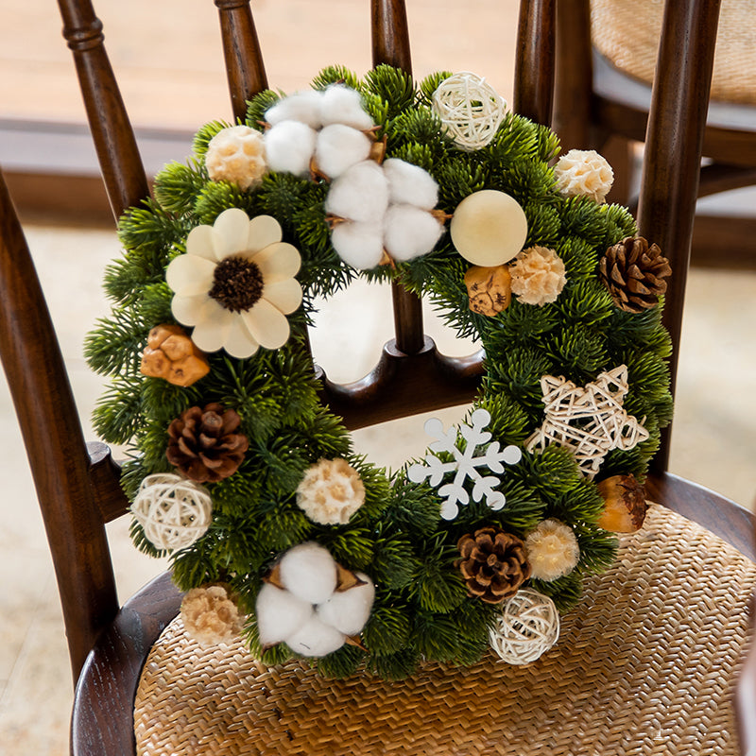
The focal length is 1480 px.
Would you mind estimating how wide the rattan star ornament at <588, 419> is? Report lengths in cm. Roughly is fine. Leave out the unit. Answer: 5
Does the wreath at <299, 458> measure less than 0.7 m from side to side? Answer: Yep.
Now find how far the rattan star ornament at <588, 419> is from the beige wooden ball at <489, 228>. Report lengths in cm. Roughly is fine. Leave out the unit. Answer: 12
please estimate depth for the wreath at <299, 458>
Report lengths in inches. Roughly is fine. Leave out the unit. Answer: 30
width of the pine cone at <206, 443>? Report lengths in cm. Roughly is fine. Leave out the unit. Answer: 4
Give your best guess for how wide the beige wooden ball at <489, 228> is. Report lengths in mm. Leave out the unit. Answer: 40
